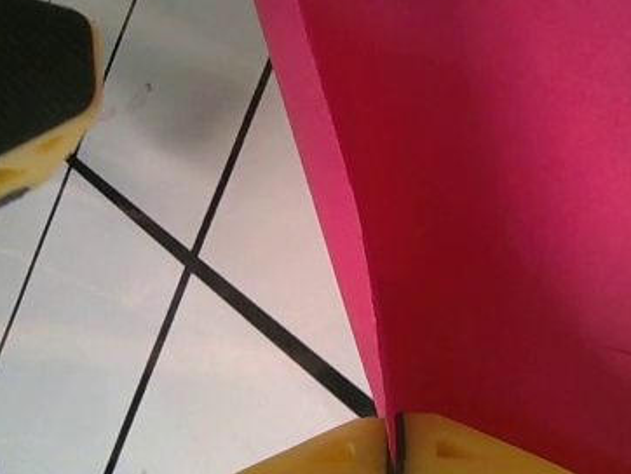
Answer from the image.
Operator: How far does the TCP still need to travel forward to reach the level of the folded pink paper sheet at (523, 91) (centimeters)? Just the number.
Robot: 3.4
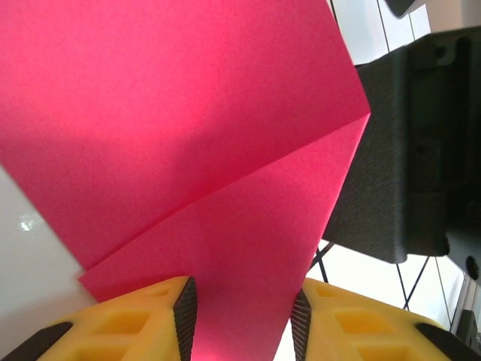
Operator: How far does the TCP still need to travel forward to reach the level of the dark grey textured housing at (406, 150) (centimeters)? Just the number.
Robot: 1.0
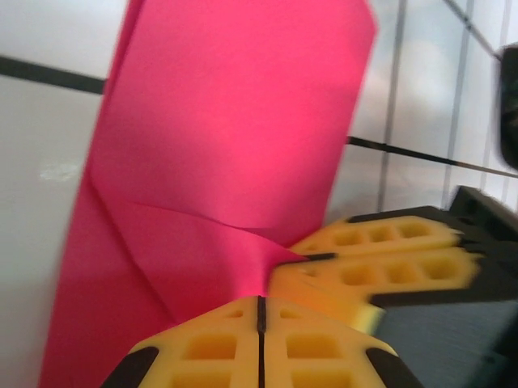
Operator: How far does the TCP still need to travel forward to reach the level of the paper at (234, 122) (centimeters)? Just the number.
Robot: 3.4
